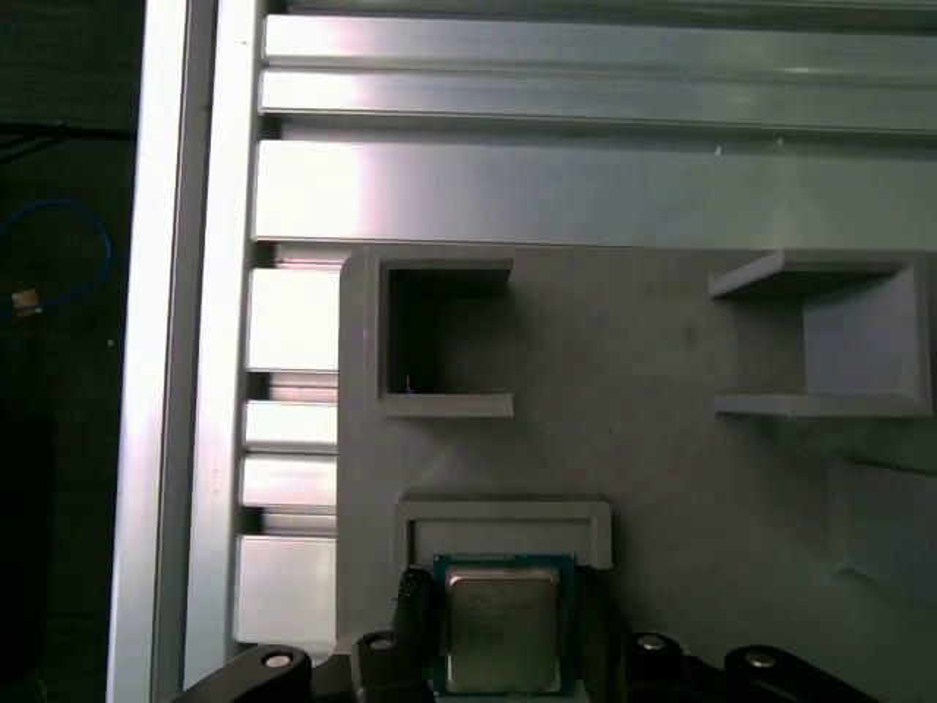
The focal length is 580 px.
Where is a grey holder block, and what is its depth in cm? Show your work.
Pixel: (860, 303)
Opposite edges: (820, 252), (820, 416)
Size in pixels = 416 - 252 = 164 px
Real size ≈ 3.7 cm
Depth = focal length * real size / size in pixels = 580 * 3.7 / 164 = 13.1 cm
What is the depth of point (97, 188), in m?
1.049
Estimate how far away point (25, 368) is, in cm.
102.4
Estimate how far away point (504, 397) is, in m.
0.129
